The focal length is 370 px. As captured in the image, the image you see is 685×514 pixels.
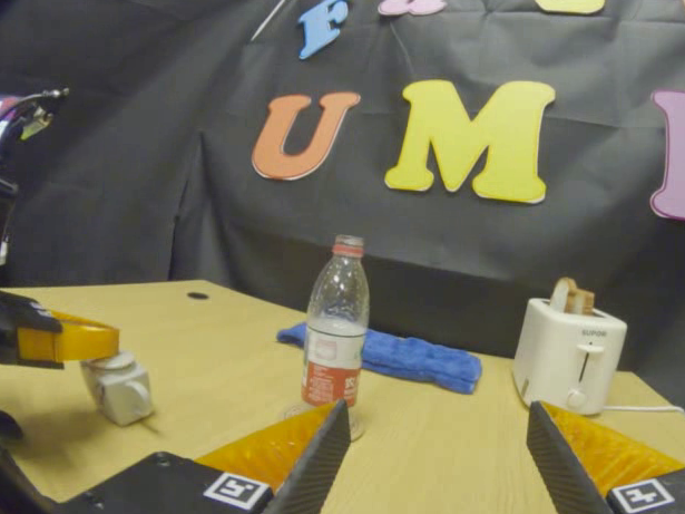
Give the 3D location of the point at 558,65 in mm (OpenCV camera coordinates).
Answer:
(434, -486, 570)

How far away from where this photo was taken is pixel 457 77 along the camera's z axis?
27.76 inches

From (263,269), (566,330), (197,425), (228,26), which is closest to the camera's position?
(197,425)

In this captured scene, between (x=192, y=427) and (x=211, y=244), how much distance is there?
3.140 feet

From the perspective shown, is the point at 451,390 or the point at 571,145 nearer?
the point at 451,390

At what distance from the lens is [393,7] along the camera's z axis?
905mm

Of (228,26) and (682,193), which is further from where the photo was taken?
(228,26)

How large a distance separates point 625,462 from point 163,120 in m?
1.520

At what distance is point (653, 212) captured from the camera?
42.6 cm

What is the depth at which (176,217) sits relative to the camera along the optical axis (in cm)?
128.9

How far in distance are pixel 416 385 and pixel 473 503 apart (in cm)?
27.7

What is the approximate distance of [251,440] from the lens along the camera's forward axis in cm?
11.0

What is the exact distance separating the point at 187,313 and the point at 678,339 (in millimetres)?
946

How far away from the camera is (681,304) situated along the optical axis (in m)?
0.394

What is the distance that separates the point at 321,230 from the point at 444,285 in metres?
0.334

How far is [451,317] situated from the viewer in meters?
0.667

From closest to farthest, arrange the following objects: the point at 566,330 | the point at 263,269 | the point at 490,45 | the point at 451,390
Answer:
1. the point at 566,330
2. the point at 451,390
3. the point at 490,45
4. the point at 263,269

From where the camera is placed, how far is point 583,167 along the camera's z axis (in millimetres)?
516

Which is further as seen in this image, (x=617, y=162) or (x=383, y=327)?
(x=383, y=327)

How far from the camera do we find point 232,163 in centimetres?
112.2

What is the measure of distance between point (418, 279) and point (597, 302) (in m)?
0.347

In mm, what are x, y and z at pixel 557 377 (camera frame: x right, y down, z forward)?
(254, 174, 360)

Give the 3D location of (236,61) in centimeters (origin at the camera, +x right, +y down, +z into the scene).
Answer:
(-53.4, -93.4, 131.5)
